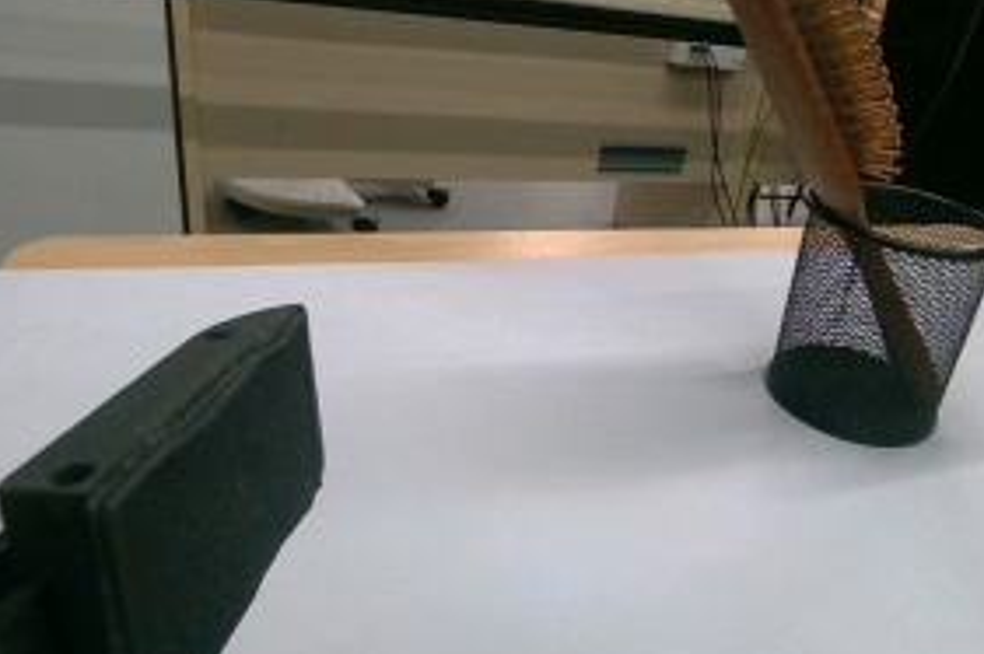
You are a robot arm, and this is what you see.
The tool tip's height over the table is 13.4 centimetres.
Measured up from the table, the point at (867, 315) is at 6.1 centimetres.
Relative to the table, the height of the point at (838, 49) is 16.3 centimetres.
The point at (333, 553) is 0.0 centimetres above the table.
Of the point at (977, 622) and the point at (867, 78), the point at (867, 78) is higher.
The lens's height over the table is 18.6 centimetres.
